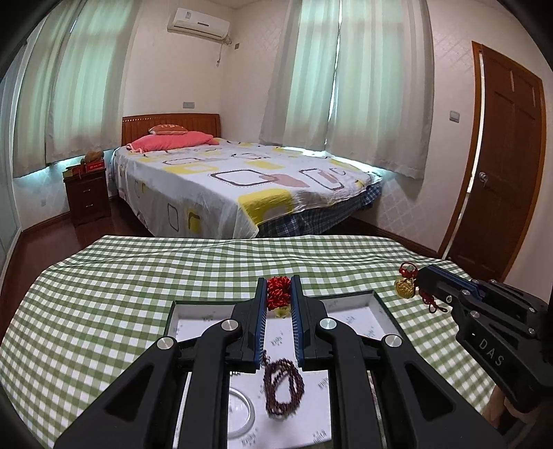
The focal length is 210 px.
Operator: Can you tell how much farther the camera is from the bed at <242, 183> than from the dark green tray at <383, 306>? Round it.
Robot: 0.4 meters
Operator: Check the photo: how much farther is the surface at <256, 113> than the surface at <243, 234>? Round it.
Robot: 1.6 meters
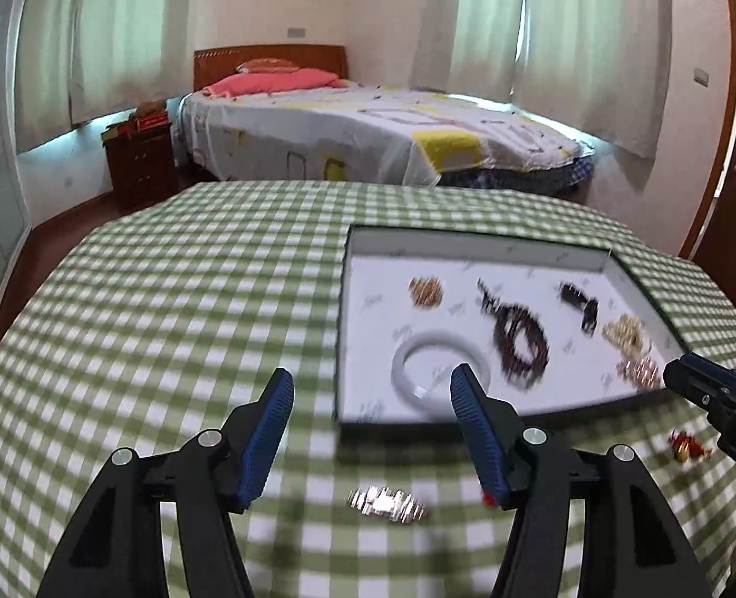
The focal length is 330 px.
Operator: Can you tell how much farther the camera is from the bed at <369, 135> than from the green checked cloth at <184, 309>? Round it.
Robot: 0.4 meters
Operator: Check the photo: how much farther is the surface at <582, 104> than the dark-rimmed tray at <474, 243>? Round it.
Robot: 0.8 meters
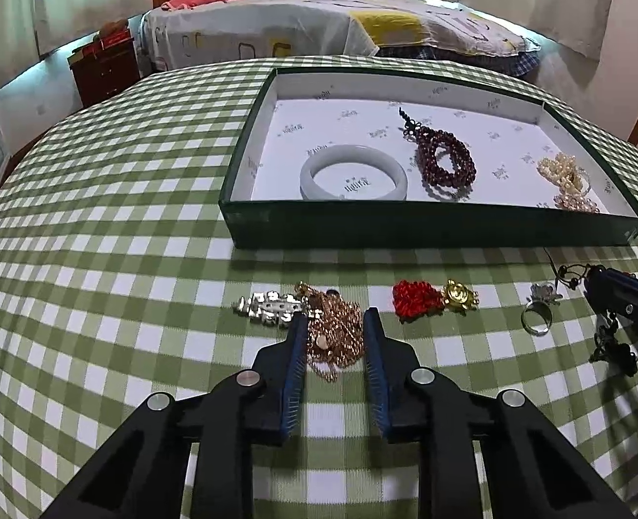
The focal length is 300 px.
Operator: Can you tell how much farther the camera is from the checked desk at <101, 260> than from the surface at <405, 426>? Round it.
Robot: 0.1 meters
